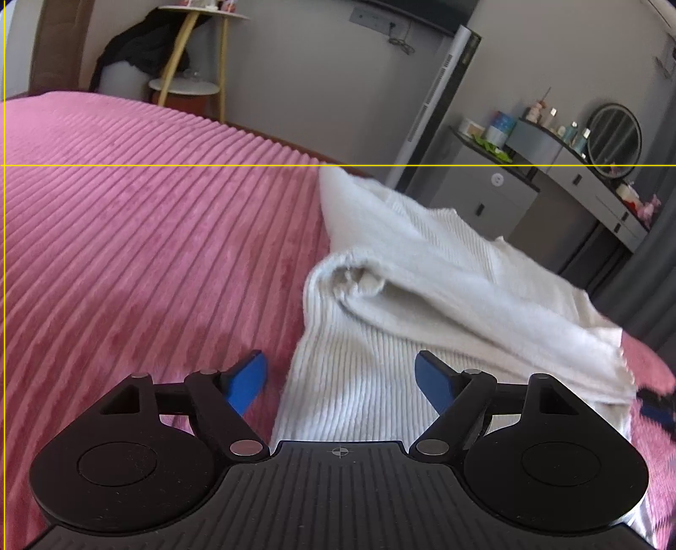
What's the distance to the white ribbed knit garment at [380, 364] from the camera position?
0.19 meters, roughly.
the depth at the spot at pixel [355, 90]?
Maybe 1.36 meters.
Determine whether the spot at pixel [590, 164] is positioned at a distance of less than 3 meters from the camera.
Yes.
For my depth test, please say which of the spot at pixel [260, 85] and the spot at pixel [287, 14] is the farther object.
The spot at pixel [260, 85], it's more distant.
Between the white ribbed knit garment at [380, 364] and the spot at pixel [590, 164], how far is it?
Best guess: 1.77 meters.
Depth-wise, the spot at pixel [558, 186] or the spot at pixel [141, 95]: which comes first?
The spot at pixel [141, 95] is nearer the lens.
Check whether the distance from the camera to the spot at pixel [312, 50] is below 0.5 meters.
No.
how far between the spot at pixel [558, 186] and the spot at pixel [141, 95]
roughly 2.25 meters
